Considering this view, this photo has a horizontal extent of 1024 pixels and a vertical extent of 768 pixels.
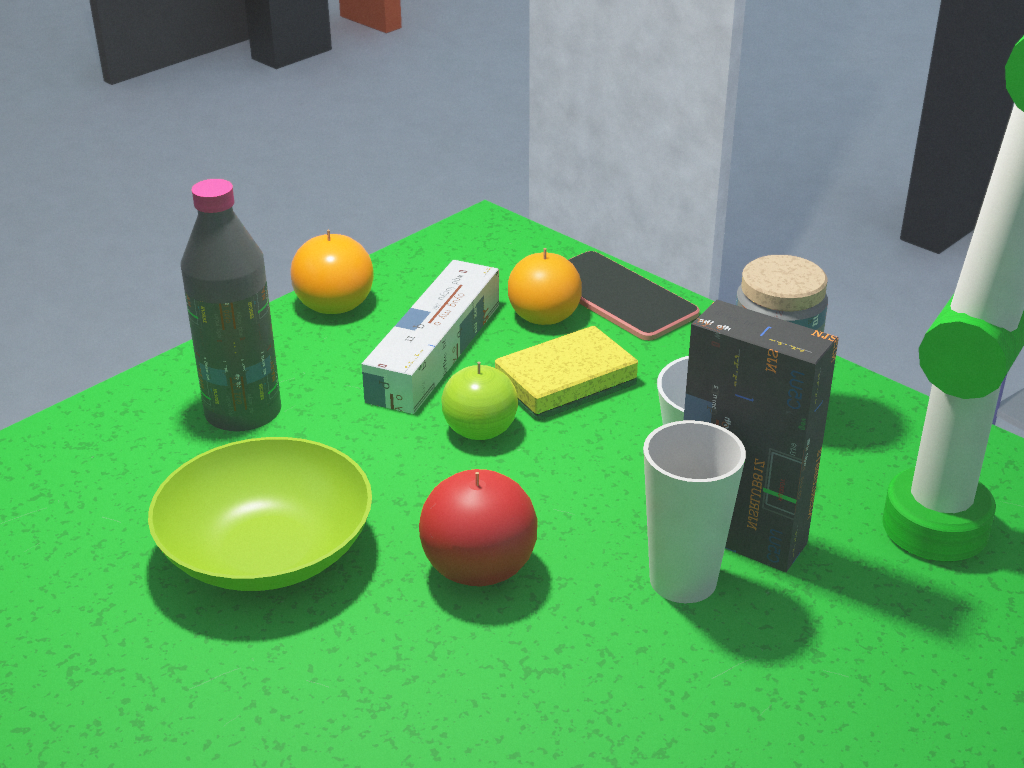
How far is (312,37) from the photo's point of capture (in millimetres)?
4202

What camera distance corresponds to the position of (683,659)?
0.923 m

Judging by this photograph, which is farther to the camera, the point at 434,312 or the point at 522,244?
the point at 522,244

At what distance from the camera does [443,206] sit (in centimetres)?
342.8

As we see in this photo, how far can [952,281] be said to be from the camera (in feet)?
10.239

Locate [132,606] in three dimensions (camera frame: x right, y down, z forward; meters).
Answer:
(-0.262, 0.153, 0.967)

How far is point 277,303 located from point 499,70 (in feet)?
9.757

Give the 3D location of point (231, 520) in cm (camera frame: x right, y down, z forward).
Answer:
(-20.7, 10.1, 103.5)

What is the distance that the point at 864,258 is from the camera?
3208 millimetres

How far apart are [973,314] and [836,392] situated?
0.916ft

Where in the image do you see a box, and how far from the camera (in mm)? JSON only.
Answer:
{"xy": [769, 416], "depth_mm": 931}

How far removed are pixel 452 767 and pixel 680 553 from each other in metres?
0.209

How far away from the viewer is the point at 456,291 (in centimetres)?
123.5

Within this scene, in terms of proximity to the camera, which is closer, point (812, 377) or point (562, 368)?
point (812, 377)

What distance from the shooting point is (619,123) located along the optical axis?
2554 mm

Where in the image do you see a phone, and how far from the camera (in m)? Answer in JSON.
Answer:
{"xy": [630, 298], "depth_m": 1.285}

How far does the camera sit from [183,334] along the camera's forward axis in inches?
116.30

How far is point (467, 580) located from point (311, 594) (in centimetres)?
11.3

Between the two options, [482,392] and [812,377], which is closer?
[812,377]
